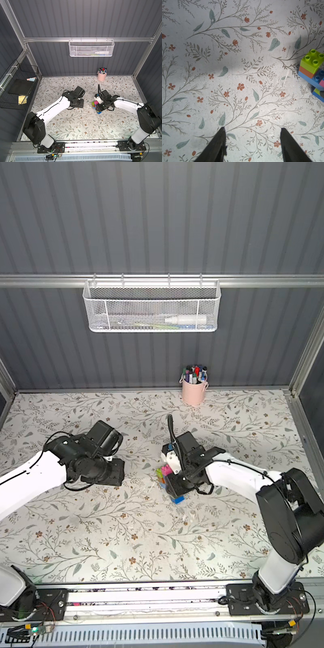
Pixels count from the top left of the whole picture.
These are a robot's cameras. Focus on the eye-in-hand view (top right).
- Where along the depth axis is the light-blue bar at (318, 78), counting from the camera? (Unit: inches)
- 6.6 inches from the camera.
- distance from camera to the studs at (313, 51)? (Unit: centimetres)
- Roughly 15.6 centimetres.
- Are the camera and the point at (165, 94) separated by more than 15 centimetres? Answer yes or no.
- yes
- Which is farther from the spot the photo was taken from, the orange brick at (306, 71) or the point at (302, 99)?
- The point at (302, 99) lies farther out.
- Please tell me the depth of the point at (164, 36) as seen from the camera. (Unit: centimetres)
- Estimated at 20.9 centimetres.
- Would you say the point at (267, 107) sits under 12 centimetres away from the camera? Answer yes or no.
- no
